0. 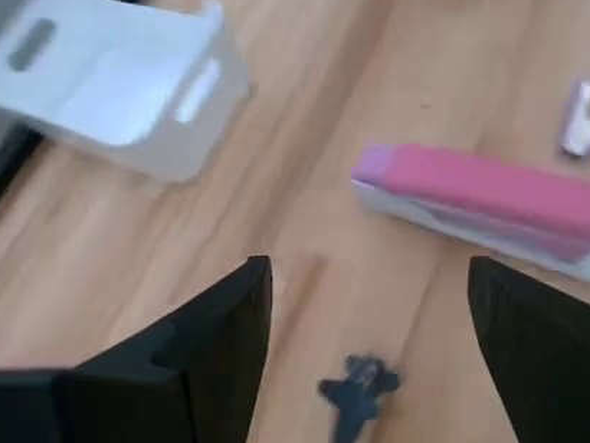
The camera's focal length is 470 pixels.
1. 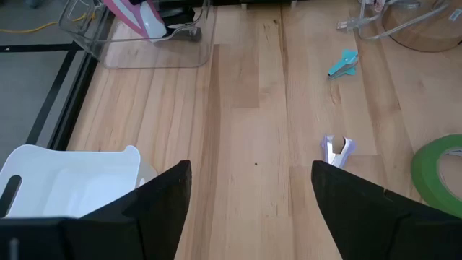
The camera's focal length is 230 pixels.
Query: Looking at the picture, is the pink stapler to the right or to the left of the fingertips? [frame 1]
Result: left
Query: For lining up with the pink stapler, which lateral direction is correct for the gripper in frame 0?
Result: right
